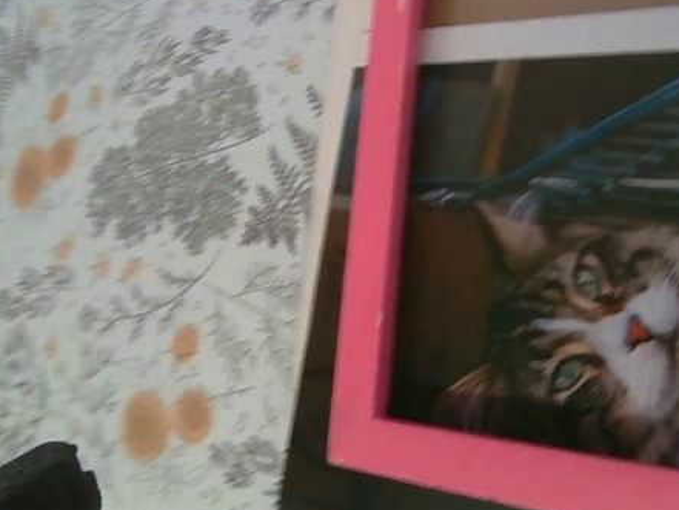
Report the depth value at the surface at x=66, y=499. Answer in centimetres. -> Maybe 9.2 centimetres.
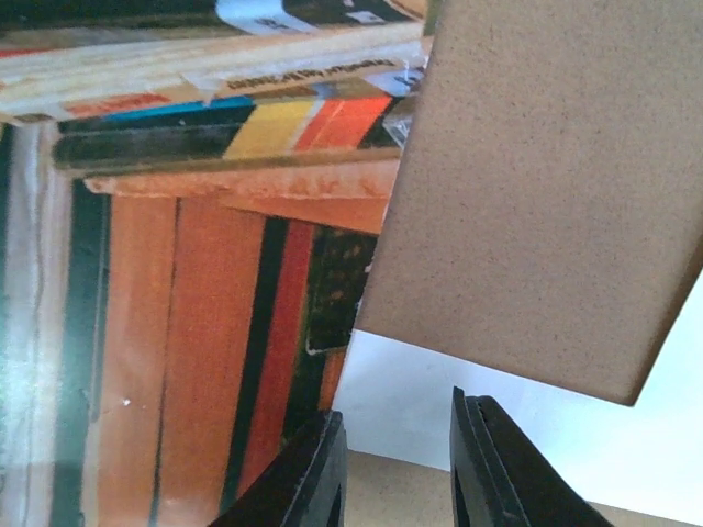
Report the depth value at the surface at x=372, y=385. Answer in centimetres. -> Maybe 9.4 centimetres.
